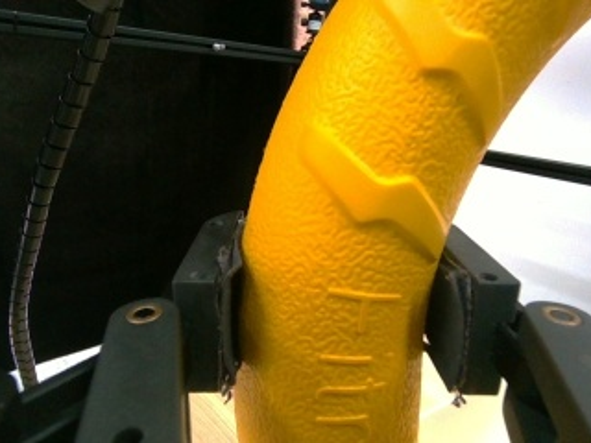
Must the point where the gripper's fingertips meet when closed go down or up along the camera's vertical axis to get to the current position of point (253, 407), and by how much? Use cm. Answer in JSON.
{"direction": "down", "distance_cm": 3.2}

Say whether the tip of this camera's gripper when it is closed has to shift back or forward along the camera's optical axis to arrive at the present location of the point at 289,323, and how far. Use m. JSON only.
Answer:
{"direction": "back", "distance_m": 0.039}

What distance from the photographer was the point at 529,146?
1440 mm

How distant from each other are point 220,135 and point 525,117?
1078 mm

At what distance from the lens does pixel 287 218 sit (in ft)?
0.229

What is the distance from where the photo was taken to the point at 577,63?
130.7 cm

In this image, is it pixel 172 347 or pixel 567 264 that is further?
pixel 567 264

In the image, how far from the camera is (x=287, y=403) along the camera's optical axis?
7.7cm

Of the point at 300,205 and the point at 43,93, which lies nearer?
the point at 300,205

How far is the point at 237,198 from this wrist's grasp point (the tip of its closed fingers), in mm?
1249

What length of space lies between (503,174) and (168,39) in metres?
1.261

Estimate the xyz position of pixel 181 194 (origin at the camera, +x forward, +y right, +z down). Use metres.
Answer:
(1.190, -0.337, -0.080)

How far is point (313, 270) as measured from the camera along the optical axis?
7.0cm

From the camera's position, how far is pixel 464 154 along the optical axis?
0.065 metres

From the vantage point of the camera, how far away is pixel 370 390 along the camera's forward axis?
2.97 inches

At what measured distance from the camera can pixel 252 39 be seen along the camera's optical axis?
46.32 inches

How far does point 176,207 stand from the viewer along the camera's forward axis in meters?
1.191

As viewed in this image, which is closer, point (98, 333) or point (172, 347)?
point (172, 347)

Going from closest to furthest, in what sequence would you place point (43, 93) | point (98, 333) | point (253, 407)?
point (253, 407)
point (43, 93)
point (98, 333)

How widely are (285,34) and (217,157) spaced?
1.459 ft

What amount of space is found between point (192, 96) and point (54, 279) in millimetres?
604

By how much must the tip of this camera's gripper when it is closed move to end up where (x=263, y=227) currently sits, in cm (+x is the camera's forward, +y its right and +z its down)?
(-3.8, -1.4, -0.5)

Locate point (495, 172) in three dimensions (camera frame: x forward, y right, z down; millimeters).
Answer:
(1541, 769, -188)

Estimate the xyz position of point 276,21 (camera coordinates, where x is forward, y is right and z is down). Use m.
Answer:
(1.217, -0.059, -0.611)

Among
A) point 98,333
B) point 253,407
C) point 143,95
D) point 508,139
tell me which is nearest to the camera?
point 253,407

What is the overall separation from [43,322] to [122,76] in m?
0.667

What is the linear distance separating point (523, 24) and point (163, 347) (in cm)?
7.2
